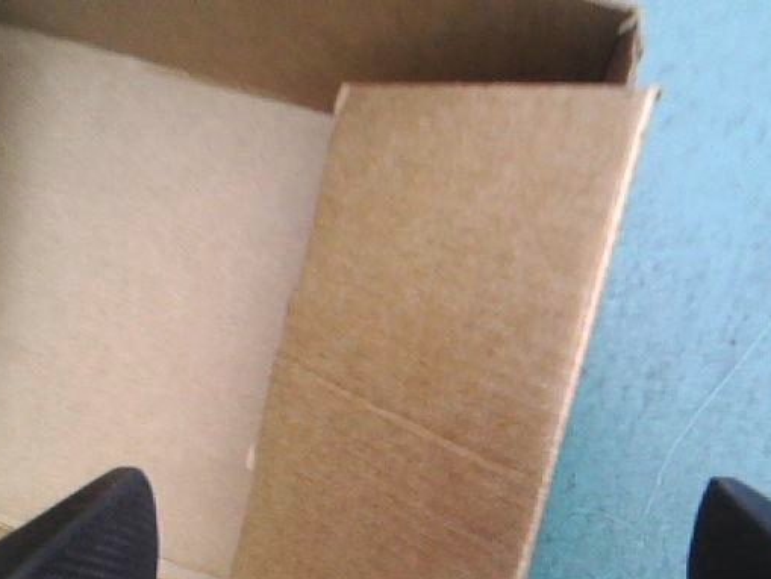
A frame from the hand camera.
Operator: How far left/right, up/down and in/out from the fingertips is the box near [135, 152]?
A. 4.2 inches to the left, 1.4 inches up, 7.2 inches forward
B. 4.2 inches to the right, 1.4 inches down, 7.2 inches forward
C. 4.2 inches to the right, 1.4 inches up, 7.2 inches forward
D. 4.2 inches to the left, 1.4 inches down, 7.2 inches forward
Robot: A
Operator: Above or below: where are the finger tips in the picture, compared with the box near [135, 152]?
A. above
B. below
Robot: B
